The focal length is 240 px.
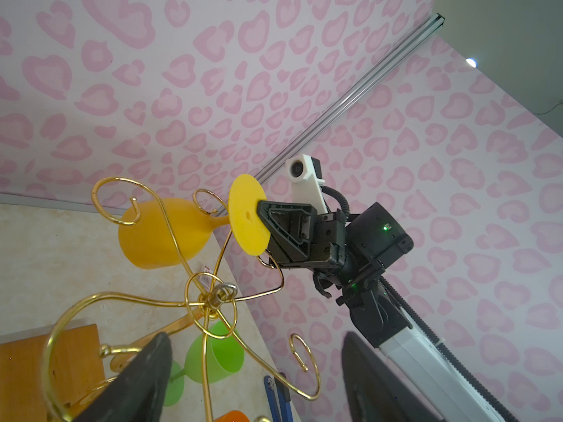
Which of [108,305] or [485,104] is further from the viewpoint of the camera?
[485,104]

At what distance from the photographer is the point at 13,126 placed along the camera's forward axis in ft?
1.070

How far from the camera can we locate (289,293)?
834mm

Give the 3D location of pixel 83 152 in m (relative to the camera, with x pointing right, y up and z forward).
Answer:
(-0.394, 0.110, 0.426)

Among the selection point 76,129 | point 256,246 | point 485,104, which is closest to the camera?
point 256,246

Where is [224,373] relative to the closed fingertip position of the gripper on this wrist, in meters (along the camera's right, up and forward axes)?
(-0.085, -0.204, 0.292)

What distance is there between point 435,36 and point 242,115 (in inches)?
24.40

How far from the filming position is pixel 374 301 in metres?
0.327

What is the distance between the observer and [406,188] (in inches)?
29.54

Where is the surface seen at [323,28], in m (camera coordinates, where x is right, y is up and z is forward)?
(0.094, 0.394, 0.560)

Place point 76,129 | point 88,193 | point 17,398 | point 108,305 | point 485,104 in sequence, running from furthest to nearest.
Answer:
point 485,104 > point 88,193 > point 108,305 > point 76,129 > point 17,398

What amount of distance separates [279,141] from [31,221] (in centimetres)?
65.6

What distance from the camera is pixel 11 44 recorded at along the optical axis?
26.6 cm

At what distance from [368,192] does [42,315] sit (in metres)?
0.816

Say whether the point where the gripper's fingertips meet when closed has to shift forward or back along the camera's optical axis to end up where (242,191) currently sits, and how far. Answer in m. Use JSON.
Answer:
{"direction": "forward", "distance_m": 0.129}

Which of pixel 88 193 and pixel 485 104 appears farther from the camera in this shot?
pixel 485 104

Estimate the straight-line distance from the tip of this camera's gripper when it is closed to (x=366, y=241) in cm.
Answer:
27.1

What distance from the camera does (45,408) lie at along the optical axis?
0.270m

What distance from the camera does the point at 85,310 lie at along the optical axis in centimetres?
38.6

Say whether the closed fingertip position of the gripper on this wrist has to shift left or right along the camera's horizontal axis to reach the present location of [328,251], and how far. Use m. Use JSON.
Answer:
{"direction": "right", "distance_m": 0.062}

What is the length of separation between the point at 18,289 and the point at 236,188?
407mm

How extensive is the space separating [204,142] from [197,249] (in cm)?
40.8

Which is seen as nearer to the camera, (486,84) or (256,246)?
(256,246)

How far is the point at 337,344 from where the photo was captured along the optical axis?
2.509 feet

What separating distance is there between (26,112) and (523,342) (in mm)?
1106

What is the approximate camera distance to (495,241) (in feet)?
2.208

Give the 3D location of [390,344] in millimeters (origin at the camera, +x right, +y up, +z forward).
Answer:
(140, -164, 328)
